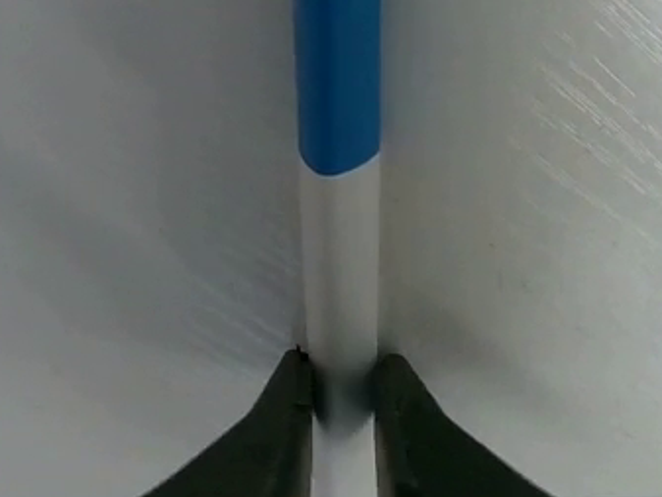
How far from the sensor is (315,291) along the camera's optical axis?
13.2 centimetres

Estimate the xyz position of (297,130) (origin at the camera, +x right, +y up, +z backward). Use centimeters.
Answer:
(-0.5, 1.8, -11.6)

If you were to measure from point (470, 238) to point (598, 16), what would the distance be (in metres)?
0.040

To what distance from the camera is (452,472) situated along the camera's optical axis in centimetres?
8.6

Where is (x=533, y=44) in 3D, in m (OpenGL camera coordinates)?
(0.028, 0.028, -0.105)

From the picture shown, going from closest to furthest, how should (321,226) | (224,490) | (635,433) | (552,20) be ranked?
(224,490), (552,20), (321,226), (635,433)

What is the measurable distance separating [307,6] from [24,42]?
0.047 meters

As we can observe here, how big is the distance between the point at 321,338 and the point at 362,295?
1.2 cm

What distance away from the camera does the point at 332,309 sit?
132 millimetres

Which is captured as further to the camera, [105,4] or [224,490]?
[105,4]

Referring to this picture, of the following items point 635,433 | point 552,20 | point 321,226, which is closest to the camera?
point 552,20

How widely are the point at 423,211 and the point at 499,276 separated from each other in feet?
0.058

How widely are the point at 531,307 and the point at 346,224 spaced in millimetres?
36

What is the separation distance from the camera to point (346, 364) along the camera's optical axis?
5.44 inches

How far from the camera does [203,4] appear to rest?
11.0 centimetres

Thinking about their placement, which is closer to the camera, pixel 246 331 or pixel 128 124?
pixel 128 124

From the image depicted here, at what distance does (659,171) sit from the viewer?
11.2 cm

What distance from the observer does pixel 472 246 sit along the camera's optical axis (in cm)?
12.6

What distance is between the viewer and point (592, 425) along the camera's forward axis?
5.68 inches

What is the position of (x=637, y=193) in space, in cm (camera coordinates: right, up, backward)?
(4.6, 0.8, -11.5)

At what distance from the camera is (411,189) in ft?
0.399

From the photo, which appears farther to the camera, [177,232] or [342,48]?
[177,232]

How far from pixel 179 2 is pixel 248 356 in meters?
0.069
